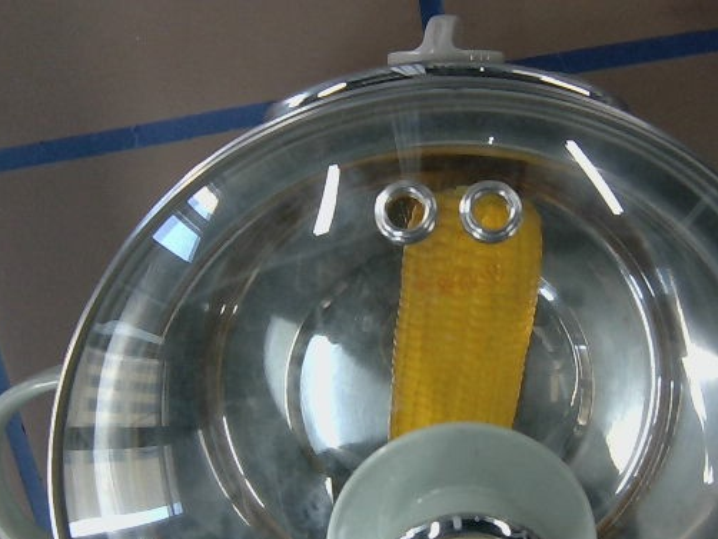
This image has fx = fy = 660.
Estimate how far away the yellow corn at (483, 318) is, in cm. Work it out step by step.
True size ≈ 4.9 cm
Endpoints: (398, 310), (532, 324)
Size in pixels = √((532 − 398)² + (324 − 310)²) = 135 px
Distance = focal length × true size ÷ size in pixels = 660 × 4.9 ÷ 135 = 24.0 cm
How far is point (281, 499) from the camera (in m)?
0.277
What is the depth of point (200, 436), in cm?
24.8
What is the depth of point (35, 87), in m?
0.294
